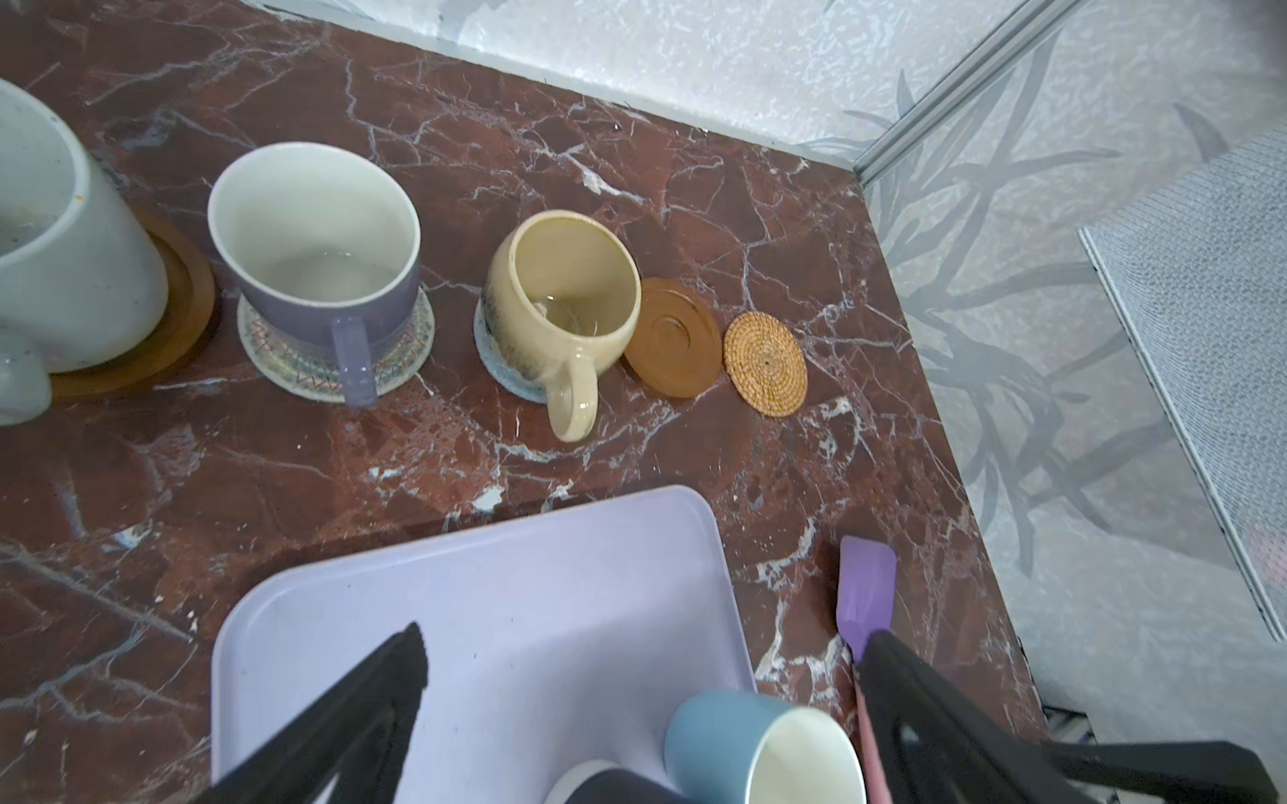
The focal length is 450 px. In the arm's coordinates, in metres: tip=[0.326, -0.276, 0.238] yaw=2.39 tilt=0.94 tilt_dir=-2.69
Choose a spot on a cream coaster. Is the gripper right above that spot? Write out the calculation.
Cream coaster: at (411, 342)
Going straight down, the gripper lands at: (476, 621)
Error right in the image ≈ -0.065 m
Error up in the image ≈ 0.163 m
Image right, in the arm's axes = (cos(yaw), sin(yaw)) = (cos(2.39), sin(2.39)) = (-0.731, 0.683)
Image up, in the arm's axes = (-sin(yaw), cos(yaw)) = (-0.683, -0.731)
Move = error right * image right + error up * image up = -0.065 * (-0.731, 0.683) + 0.163 * (-0.683, -0.731) = (-0.064, -0.164) m
Target = tip + move = (0.326, -0.276) + (-0.064, -0.164) = (0.262, -0.440) m
Length of the move = sqrt((-0.064)^2 + (-0.164)^2) = 0.176 m
Lined up (within 0.02 m)? 0.176 >= 0.02, so no
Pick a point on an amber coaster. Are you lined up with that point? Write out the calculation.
Amber coaster: at (180, 307)
Going straight down, the gripper lands at: (476, 621)
Error right in the image ≈ -0.181 m
Error up in the image ≈ 0.154 m
Image right, in the arm's axes = (cos(yaw), sin(yaw)) = (cos(2.39), sin(2.39)) = (-0.731, 0.683)
Image up, in the arm's axes = (-sin(yaw), cos(yaw)) = (-0.683, -0.731)
Move = error right * image right + error up * image up = -0.181 * (-0.731, 0.683) + 0.154 * (-0.683, -0.731) = (0.027, -0.236) m
Target = tip + move = (0.326, -0.276) + (0.027, -0.236) = (0.353, -0.512) m
Length of the move = sqrt(0.027^2 + (-0.236)^2) = 0.238 m
Lined up (within 0.02 m)? 0.238 >= 0.02, so no
